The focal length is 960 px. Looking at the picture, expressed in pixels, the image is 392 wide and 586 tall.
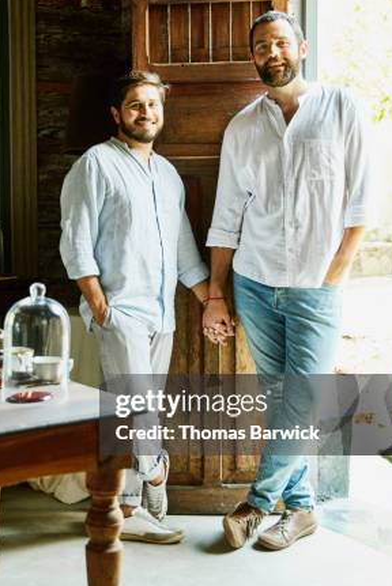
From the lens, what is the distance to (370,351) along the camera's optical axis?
5.61 metres

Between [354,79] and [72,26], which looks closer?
[72,26]

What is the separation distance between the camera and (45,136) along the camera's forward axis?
460 centimetres

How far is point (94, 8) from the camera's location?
4.65 m

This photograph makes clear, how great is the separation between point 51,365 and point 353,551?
1.70 meters

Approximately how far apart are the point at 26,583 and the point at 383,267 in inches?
161

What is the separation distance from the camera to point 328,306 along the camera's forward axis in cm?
363

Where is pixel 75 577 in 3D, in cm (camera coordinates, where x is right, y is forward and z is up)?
(-42, 331, -98)

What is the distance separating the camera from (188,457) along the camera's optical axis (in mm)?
4061

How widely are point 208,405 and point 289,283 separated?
0.73m

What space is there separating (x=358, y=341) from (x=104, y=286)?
2.33 m

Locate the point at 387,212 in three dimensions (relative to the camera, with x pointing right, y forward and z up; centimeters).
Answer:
(131, 658, 55)

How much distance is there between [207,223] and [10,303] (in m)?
1.00

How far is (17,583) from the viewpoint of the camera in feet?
10.6

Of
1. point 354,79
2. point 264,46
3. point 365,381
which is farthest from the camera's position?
point 354,79

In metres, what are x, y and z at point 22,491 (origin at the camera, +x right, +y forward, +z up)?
(-0.77, 4.22, -0.88)

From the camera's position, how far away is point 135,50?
3.87m

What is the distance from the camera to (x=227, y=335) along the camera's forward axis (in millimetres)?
3907

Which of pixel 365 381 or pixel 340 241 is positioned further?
pixel 365 381

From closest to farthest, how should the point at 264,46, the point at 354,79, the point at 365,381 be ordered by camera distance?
the point at 264,46 < the point at 365,381 < the point at 354,79

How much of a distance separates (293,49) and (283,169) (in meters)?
0.45

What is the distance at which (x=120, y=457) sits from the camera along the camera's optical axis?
2288 mm

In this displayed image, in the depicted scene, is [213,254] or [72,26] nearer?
[213,254]
